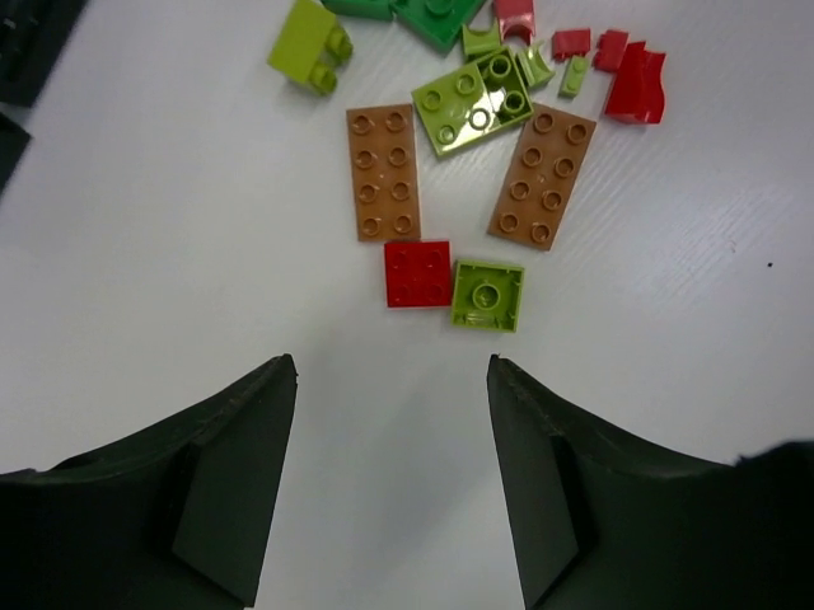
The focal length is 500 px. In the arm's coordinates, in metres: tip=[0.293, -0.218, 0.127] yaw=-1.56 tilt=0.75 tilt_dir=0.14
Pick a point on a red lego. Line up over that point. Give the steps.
Red lego: at (416, 266)
Spot straight below the gripper: (422, 312)
Offset right in the image ≈ -0.001 m
Offset up in the image ≈ 0.025 m
Image right, in the arm's axes = (cos(yaw), sin(yaw)) = (cos(-1.56), sin(-1.56)) = (0.011, -1.000)
Image up, in the arm's axes = (-sin(yaw), cos(yaw)) = (1.000, 0.011)
Move = offset right * image right + offset up * image up = -0.001 * (0.011, -1.000) + 0.025 * (1.000, 0.011) = (0.025, 0.001) m
Goal = tip + move = (0.293, -0.218) + (0.025, 0.001) = (0.318, -0.217) m
Distance to move = sqrt(0.025^2 + 0.001^2) = 0.025 m
Already lined up (within 0.02 m)? 0.025 >= 0.02, so no
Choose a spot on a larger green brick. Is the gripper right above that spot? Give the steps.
Larger green brick: at (312, 45)
Spot straight below the gripper: (422, 312)
Offset right in the image ≈ -0.044 m
Offset up in the image ≈ 0.120 m
Image right, in the arm's axes = (cos(yaw), sin(yaw)) = (cos(-1.56), sin(-1.56)) = (0.011, -1.000)
Image up, in the arm's axes = (-sin(yaw), cos(yaw)) = (1.000, 0.011)
Move = offset right * image right + offset up * image up = -0.044 * (0.011, -1.000) + 0.120 * (1.000, 0.011) = (0.120, 0.045) m
Goal = tip + move = (0.293, -0.218) + (0.120, 0.045) = (0.413, -0.173) m
Distance to move = sqrt(0.120^2 + 0.045^2) = 0.128 m
Lined up (within 0.02 m)? 0.128 >= 0.02, so no
